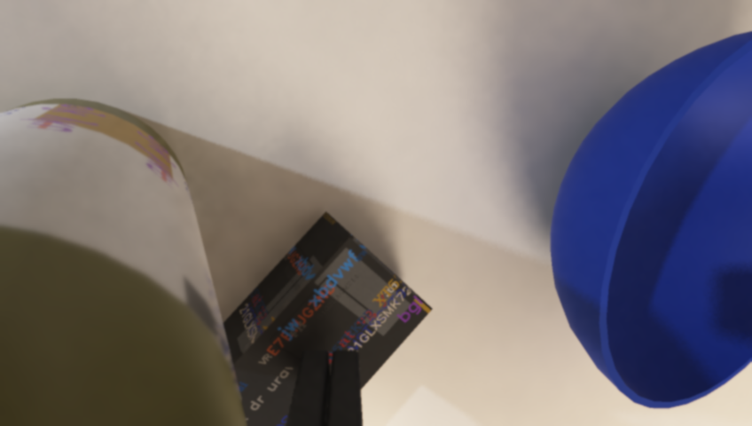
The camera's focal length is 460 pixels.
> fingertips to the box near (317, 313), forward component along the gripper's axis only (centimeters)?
1.1 centimeters
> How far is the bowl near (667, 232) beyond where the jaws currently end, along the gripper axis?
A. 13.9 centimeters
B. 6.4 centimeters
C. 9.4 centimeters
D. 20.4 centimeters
C. 9.4 centimeters
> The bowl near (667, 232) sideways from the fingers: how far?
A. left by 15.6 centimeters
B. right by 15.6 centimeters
B. right by 15.6 centimeters
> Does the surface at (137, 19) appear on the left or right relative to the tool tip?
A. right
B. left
B. left
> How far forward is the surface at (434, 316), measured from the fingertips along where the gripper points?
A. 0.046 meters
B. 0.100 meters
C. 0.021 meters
A. 0.046 meters
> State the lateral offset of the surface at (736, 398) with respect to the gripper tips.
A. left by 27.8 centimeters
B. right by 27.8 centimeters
B. right by 27.8 centimeters
